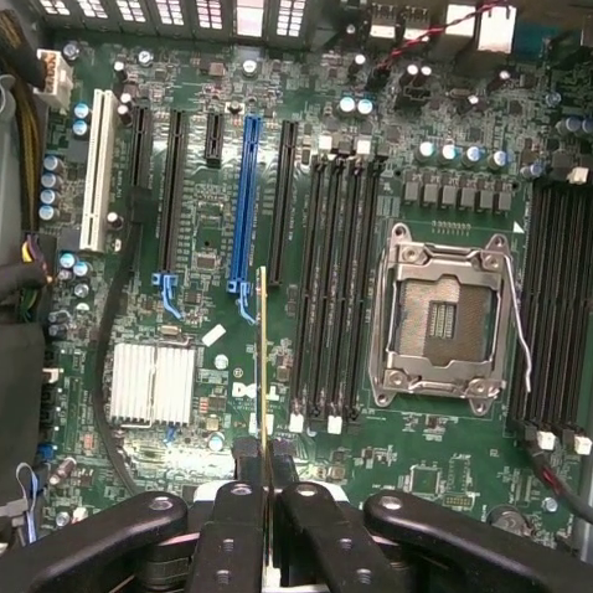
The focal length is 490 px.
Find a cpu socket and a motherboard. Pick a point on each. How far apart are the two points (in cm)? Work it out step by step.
Cpu socket: at (443, 297), depth ≈ 27.3 cm
Motherboard: at (360, 235), depth ≈ 27.3 cm
Offset across the image ≈ 5.8 cm
Depth offset = 27.3 - 27.3 = 0.0 cm
Distance = sqrt(offset across the image^2 + depth offset^2) = sqrt(5.8^2 + 0.0^2) = 5.8 cm
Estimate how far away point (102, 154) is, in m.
0.261
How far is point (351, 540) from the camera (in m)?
0.088
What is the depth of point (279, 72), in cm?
27.3
